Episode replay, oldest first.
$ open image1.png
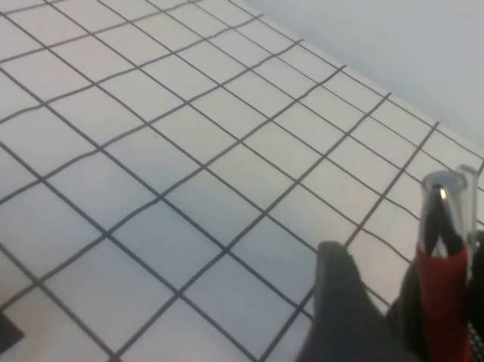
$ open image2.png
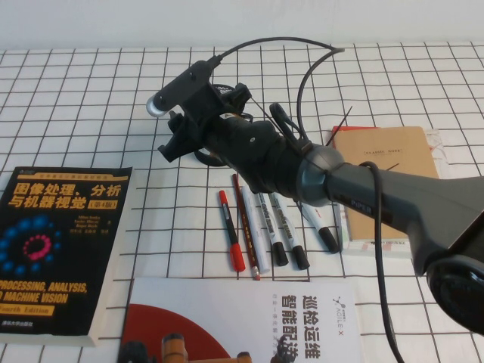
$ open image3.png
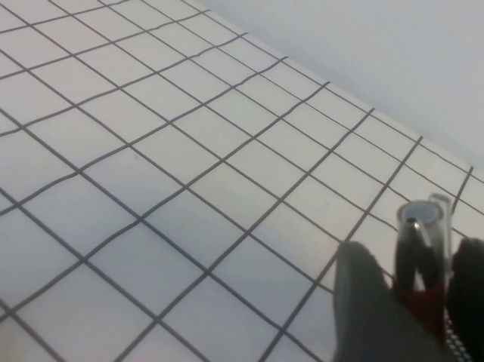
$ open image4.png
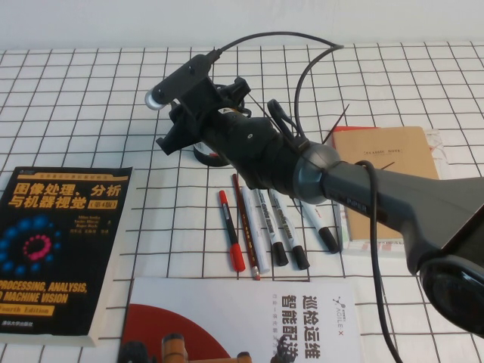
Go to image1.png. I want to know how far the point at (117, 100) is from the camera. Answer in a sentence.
The picture puts the point at (117, 100) at a depth of 29.3 centimetres.
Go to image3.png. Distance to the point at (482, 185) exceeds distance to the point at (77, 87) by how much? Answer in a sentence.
Compared with the point at (77, 87), the point at (482, 185) is farther from the lens by 5.9 centimetres.
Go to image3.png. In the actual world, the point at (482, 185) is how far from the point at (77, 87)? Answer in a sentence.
A straight line from the point at (482, 185) to the point at (77, 87) would be 31.6 centimetres long.
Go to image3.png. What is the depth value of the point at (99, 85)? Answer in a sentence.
The point at (99, 85) appears at a camera distance of 31.7 centimetres.
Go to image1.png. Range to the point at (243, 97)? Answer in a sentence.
Along the camera's viewing axis, the point at (243, 97) is 33.6 centimetres out.
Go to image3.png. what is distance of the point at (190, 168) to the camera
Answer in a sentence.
The distance between the lens and the point at (190, 168) is 28.4 centimetres.
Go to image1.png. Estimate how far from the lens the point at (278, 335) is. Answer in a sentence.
The distance from the camera to the point at (278, 335) is 21.2 centimetres.
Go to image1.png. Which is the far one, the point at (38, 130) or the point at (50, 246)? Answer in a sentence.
Of the point at (38, 130) and the point at (50, 246), the camera is farther from the point at (38, 130).
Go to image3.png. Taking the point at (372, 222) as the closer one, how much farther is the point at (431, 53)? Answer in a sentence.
The range offset of the point at (431, 53) beyond the point at (372, 222) is 6.9 centimetres.
